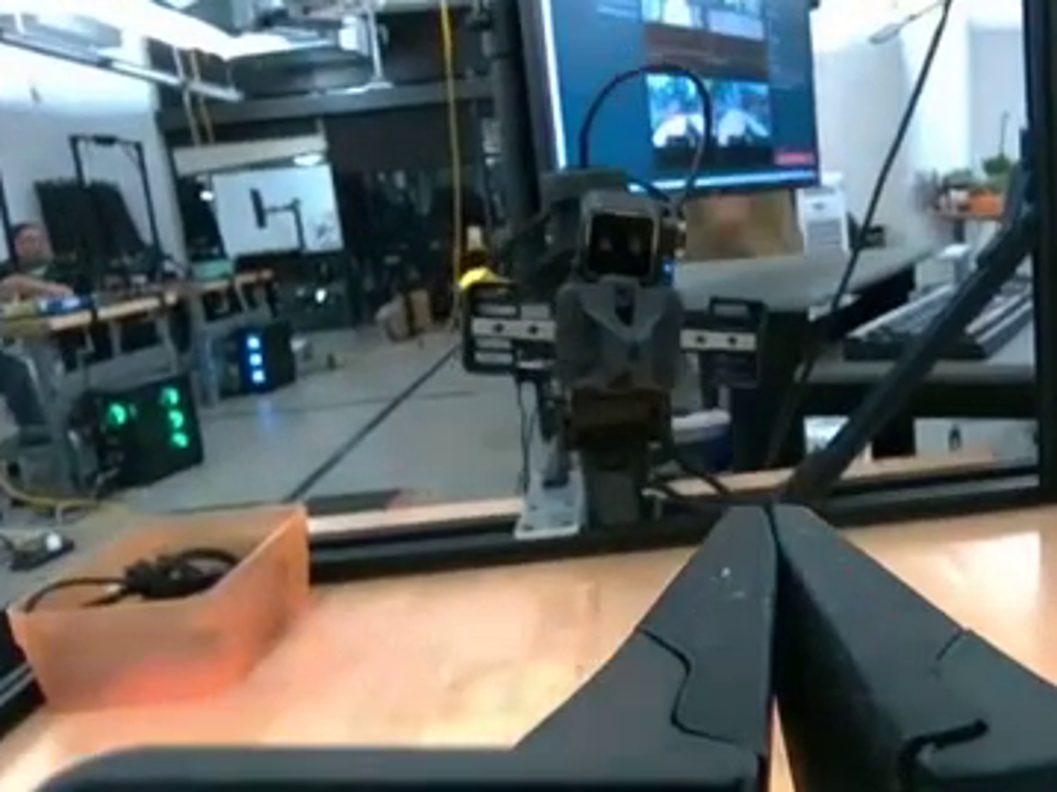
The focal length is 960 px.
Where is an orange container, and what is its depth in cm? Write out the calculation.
Location: (128, 652)
Edges: (10, 625), (309, 594)
Size in pixels = sqrt((309 - 10)**2 + (625 - 594)**2) = 301 px
Actual size ~ 18.5 cm
Depth = focal length * actual size / size in pixels = 960 * 18.5 / 301 = 59.0 cm
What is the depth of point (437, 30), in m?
5.789
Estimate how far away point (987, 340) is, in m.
1.013
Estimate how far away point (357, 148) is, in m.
5.842
